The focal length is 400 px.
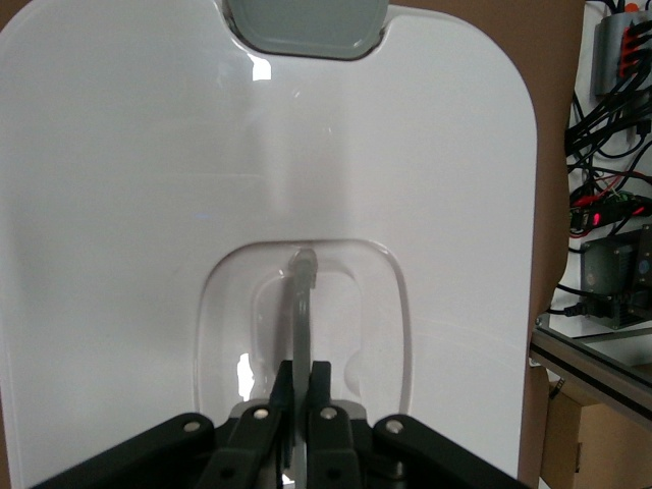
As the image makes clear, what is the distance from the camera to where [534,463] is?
61.6 centimetres

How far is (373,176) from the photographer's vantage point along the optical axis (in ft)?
0.554

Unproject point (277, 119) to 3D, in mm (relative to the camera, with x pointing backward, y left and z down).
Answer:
(-156, 20, -51)

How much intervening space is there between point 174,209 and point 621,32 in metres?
0.603

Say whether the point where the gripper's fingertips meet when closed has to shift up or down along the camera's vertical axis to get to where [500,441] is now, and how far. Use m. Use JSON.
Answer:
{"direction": "down", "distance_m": 0.038}

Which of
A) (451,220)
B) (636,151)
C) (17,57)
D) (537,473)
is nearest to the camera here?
(17,57)

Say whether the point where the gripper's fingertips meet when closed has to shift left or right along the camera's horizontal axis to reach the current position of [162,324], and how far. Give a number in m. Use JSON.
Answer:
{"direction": "left", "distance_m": 0.057}

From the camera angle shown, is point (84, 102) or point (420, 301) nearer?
point (84, 102)

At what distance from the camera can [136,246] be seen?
15.3cm

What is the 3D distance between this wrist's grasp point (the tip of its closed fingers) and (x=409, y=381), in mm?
53

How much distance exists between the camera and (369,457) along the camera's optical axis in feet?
0.350

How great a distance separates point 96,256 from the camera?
15.1 cm

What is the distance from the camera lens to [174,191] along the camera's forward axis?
0.152 meters

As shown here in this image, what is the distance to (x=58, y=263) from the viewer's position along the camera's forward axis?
15.0 centimetres

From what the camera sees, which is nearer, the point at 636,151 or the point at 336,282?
the point at 336,282

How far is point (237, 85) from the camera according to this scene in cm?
15.3

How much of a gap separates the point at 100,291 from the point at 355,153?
116 millimetres

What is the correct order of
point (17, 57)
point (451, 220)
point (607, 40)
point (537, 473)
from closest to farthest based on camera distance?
point (17, 57), point (451, 220), point (607, 40), point (537, 473)

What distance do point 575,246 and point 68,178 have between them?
62.1 centimetres

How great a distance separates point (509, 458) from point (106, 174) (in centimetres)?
23.8

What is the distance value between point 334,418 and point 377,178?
0.321 feet

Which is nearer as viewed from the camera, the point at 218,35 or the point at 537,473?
the point at 218,35

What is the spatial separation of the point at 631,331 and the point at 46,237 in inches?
30.51

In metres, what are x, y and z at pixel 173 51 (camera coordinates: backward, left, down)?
(-0.147, 0.058, -0.074)

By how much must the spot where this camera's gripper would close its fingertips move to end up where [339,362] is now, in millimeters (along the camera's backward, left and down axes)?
(-12, -15, -12)

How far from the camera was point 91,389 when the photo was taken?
6.16 inches

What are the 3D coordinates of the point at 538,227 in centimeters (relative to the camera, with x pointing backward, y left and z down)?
(-53.0, -28.2, -2.9)
